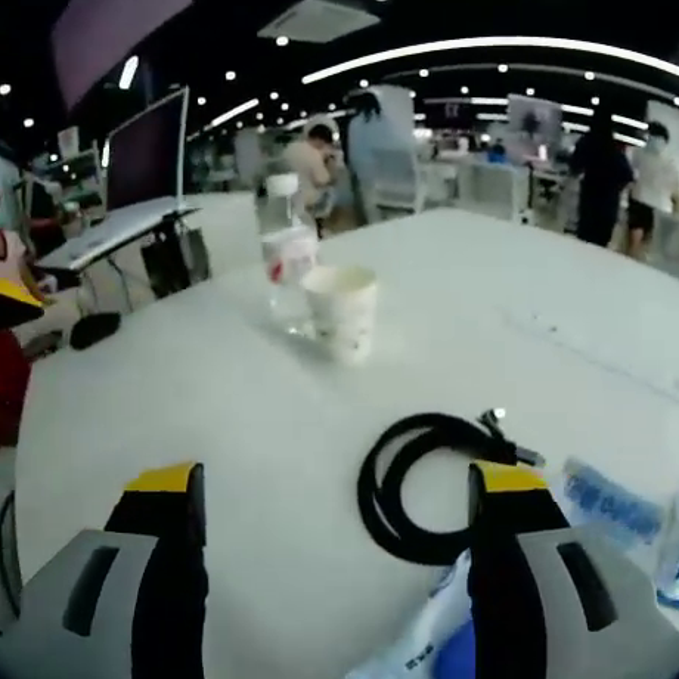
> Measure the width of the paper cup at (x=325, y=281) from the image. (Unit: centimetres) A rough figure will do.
6 centimetres
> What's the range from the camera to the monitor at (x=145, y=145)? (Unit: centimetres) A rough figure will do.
48 centimetres
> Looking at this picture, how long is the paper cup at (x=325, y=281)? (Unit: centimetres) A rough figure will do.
9 centimetres
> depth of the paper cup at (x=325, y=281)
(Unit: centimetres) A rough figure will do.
30 centimetres
